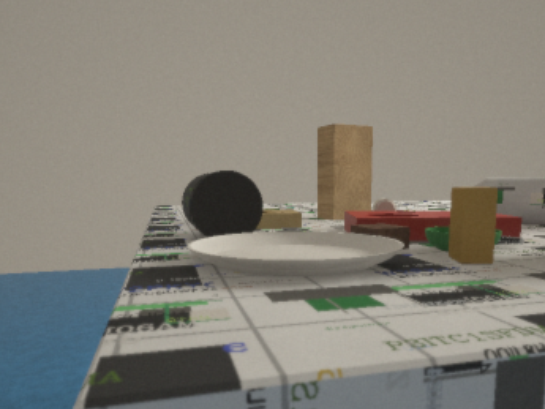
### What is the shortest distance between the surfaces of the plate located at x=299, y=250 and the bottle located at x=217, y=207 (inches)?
1.4 in

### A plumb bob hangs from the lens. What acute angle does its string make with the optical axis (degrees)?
88 deg

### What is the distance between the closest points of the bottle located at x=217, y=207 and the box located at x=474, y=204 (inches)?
6.8 in

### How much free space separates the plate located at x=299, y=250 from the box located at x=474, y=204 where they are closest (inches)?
1.5 in

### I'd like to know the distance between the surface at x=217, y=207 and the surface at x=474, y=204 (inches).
8.8 in

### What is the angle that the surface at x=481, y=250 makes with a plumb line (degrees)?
0 deg

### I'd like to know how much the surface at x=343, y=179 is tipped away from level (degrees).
90 deg

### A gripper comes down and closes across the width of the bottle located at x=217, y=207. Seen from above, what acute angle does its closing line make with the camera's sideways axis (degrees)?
16 deg

